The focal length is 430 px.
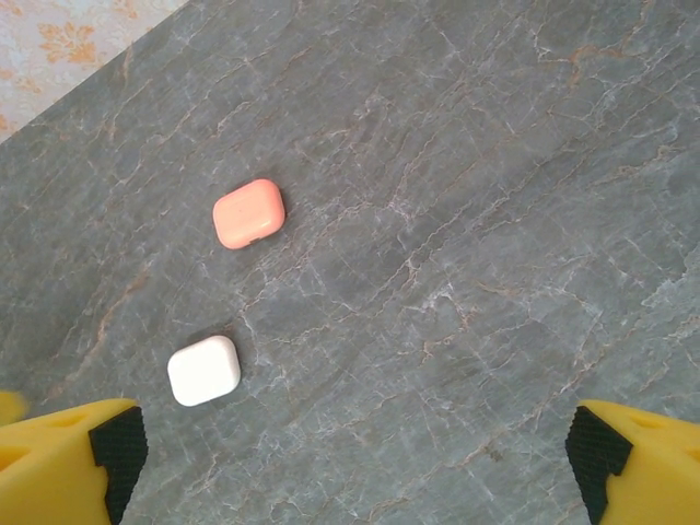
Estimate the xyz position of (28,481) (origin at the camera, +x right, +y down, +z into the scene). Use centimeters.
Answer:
(-4.8, 3.3, 6.3)

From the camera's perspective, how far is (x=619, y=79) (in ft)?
0.872

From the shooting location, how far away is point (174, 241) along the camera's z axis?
1.239 ft

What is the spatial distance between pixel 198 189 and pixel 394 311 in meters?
0.209

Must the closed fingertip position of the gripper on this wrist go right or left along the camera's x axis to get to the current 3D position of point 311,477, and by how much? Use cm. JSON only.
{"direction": "left", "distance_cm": 3.1}

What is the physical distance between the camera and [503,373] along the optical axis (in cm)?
26.2

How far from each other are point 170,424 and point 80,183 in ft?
0.877

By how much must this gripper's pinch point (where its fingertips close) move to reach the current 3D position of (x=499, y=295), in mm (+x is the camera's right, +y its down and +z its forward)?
(92, -12, 178)

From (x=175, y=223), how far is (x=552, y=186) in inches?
12.07

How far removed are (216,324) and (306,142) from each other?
16.4cm

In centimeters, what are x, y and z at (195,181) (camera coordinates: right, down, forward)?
(-14.2, -7.0, 38.1)

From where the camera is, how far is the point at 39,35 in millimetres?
408

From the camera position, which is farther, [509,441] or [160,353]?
[160,353]

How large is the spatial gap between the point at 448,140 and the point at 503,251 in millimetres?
87

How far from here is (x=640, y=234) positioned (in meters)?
0.248

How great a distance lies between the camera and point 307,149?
0.342m

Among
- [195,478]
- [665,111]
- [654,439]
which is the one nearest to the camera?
[654,439]

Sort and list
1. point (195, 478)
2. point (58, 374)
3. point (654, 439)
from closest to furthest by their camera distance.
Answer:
point (654, 439), point (195, 478), point (58, 374)

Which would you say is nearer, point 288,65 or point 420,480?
point 420,480

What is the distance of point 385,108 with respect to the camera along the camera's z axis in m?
0.322

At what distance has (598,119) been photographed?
0.873 ft

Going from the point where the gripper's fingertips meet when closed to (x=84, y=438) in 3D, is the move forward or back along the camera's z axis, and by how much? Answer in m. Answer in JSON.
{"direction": "back", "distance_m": 0.019}

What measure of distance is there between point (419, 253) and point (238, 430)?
191 mm

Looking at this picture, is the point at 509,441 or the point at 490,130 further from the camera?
the point at 490,130

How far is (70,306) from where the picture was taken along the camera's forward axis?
1.356 ft

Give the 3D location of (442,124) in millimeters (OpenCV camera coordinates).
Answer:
(63, -96, 304)

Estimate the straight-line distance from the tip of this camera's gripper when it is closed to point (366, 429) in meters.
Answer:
0.211
